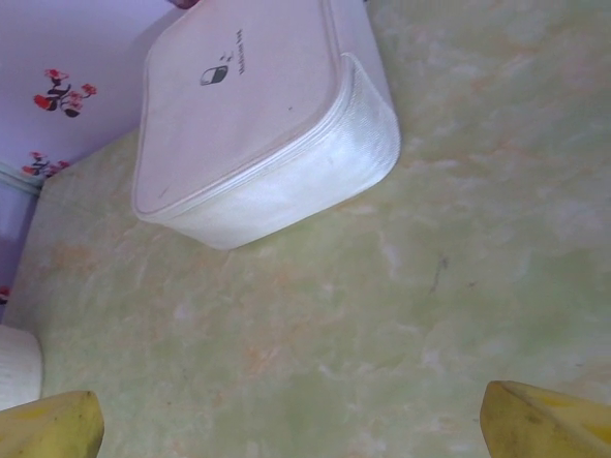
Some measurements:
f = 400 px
Operator: What distance along the pointing axis separates the jaws from the box seen at (261, 135)?
a) 9.0 inches
b) 39.1 inches
c) 18.7 inches
Robot: a) 9.0 inches
Operator: Relative to my fingertips, how far to the side is the box seen at (261, 135)?
Robot: 0.7 inches left
